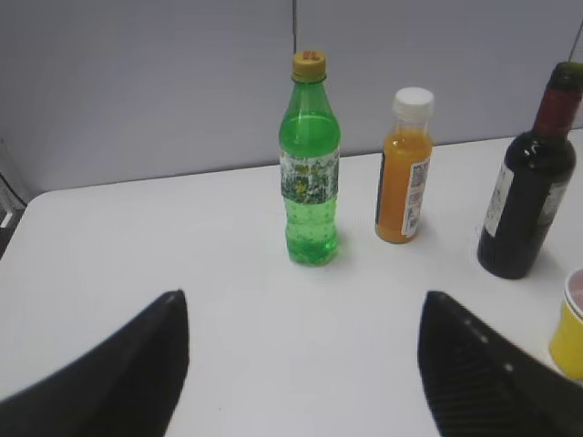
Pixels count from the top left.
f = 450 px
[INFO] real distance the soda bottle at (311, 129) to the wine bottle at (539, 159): 193 mm
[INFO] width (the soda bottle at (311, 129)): 52 mm
